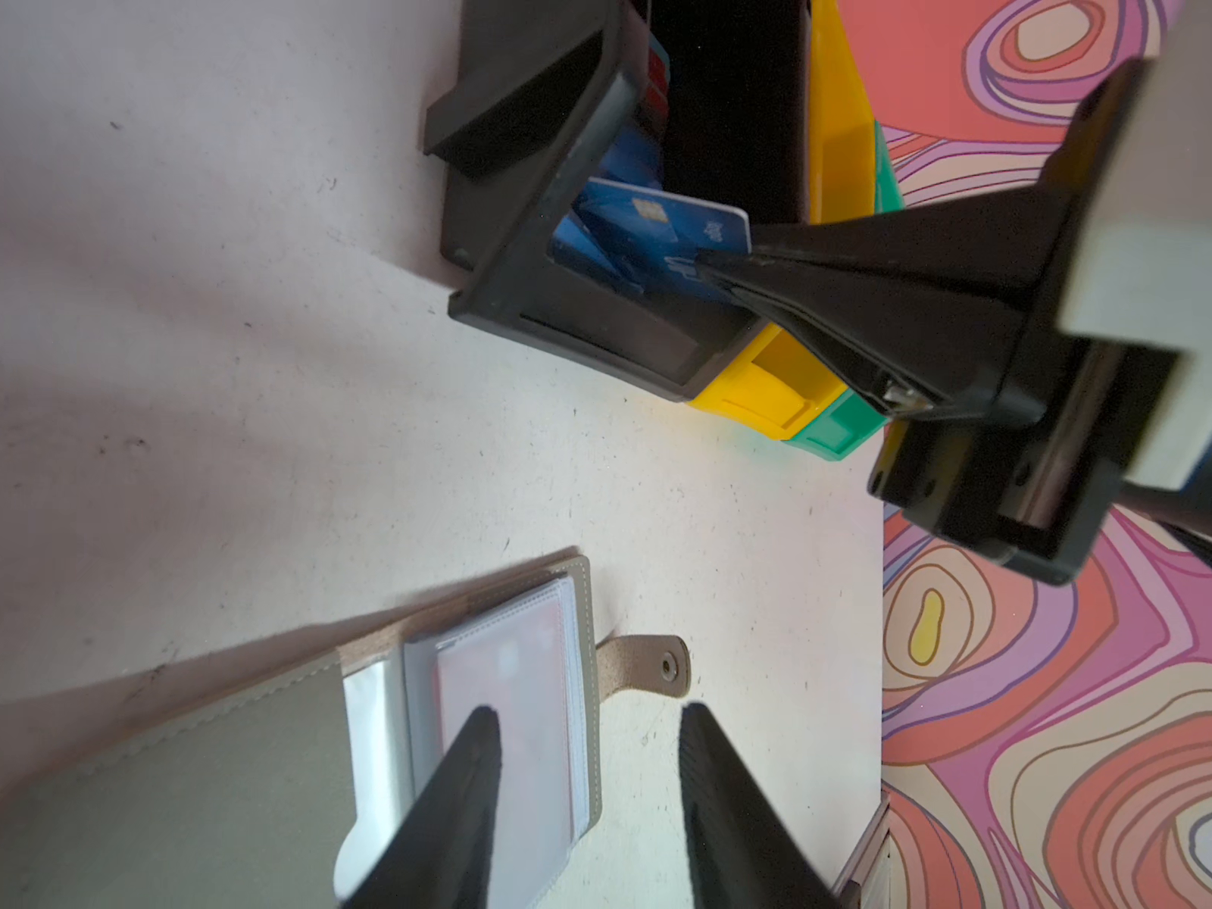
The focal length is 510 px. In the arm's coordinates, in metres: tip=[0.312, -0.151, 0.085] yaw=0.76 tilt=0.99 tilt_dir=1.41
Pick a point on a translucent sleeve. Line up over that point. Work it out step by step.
Translucent sleeve: at (488, 669)
Where the gripper would land: (385, 659)
Offset right in the image ≈ 0.028 m
Offset up in the image ≈ -0.008 m
Image right, in the arm's axes = (cos(yaw), sin(yaw)) = (cos(0.76), sin(0.76)) = (0.725, 0.689)
Image up, in the arm's axes = (-sin(yaw), cos(yaw)) = (-0.689, 0.725)
Move = offset right × image right + offset up × image up = 0.028 × (0.725, 0.689) + (-0.008) × (-0.689, 0.725) = (0.026, 0.013) m
Goal = tip + move = (0.312, -0.151) + (0.026, 0.013) = (0.338, -0.138) m
Distance to move = √(0.026² + 0.013²) = 0.029 m
Lined up already (within 0.02 m)? 0.029 ≥ 0.02, so no
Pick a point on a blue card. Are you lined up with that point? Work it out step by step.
Blue card: at (652, 224)
Where the gripper would land: (385, 659)
Offset right in the image ≈ 0.045 m
Offset up in the image ≈ 0.112 m
Image right, in the arm's axes = (cos(yaw), sin(yaw)) = (cos(0.76), sin(0.76)) = (0.725, 0.689)
Image up, in the arm's axes = (-sin(yaw), cos(yaw)) = (-0.689, 0.725)
Move = offset right × image right + offset up × image up = 0.045 × (0.725, 0.689) + 0.112 × (-0.689, 0.725) = (-0.045, 0.112) m
Goal = tip + move = (0.312, -0.151) + (-0.045, 0.112) = (0.267, -0.039) m
Distance to move = √((-0.045)² + 0.112²) = 0.121 m
Lined up (within 0.02 m)? 0.121 ≥ 0.02, so no
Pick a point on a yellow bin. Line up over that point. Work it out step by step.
Yellow bin: at (772, 385)
Where the gripper would land: (385, 659)
Offset right in the image ≈ 0.179 m
Offset up in the image ≈ 0.090 m
Image right, in the arm's axes = (cos(yaw), sin(yaw)) = (cos(0.76), sin(0.76)) = (0.725, 0.689)
Image up, in the arm's axes = (-sin(yaw), cos(yaw)) = (-0.689, 0.725)
Move = offset right × image right + offset up × image up = 0.179 × (0.725, 0.689) + 0.090 × (-0.689, 0.725) = (0.068, 0.189) m
Goal = tip + move = (0.312, -0.151) + (0.068, 0.189) = (0.380, 0.038) m
Distance to move = √(0.068² + 0.189²) = 0.201 m
Lined up already (within 0.02 m)? 0.201 ≥ 0.02, so no
